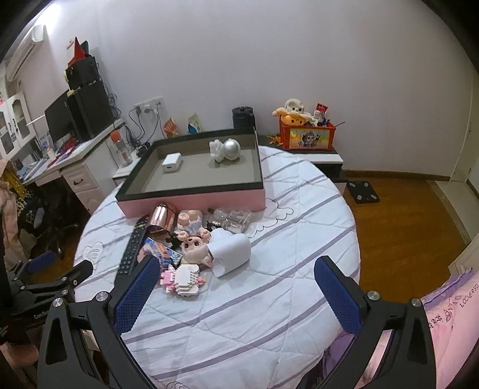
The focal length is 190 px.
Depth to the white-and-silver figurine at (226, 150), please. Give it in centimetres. Depth: 40.6 cm.
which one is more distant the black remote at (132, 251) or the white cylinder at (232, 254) The black remote is further away.
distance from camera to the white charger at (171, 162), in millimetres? Close to 418 mm.
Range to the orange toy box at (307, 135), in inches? Looks like 37.9 in.
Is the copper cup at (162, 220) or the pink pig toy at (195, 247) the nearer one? The closer one is the pink pig toy.
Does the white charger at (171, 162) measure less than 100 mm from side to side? Yes
